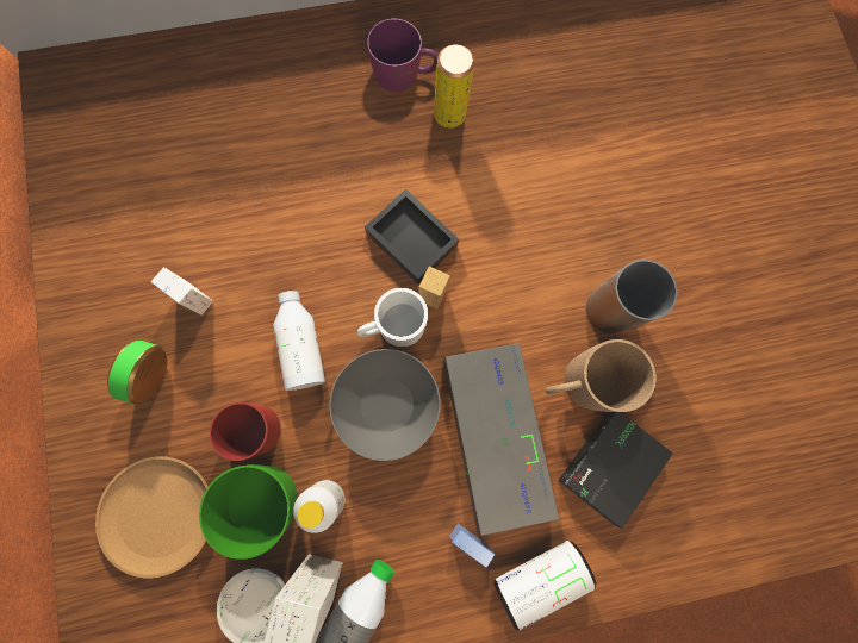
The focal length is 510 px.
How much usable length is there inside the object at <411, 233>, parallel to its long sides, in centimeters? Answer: 9.8cm
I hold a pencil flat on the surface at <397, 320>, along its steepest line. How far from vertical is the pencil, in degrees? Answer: 90 deg
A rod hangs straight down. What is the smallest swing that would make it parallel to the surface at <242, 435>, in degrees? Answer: 90 deg
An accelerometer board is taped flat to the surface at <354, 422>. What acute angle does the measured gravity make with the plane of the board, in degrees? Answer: 39 deg
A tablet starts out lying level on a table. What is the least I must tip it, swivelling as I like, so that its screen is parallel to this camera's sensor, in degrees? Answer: 11 deg
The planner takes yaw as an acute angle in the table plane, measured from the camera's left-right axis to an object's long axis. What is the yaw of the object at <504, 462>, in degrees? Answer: 79 deg
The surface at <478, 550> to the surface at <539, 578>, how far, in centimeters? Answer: 8.4cm
